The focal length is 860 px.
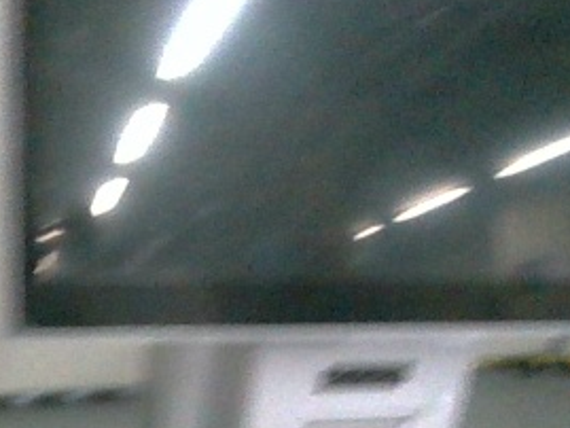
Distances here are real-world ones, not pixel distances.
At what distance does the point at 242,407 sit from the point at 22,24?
0.728 feet

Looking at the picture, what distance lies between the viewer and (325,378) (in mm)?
454

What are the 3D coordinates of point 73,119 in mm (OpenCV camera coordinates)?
(-88, -39, 359)

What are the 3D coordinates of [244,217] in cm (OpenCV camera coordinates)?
(-1.8, 0.2, 38.7)

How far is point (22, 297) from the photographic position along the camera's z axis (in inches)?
14.08

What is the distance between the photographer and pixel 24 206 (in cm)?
35.5

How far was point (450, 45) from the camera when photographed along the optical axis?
41.4cm

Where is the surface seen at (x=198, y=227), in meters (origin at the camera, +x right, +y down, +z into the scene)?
(-0.038, 0.006, 0.380)

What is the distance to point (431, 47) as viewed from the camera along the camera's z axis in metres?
0.410

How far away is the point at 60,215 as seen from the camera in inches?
14.19

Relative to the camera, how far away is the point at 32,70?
1.154 feet

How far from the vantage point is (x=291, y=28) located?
0.387 meters

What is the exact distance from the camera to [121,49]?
1.189 feet
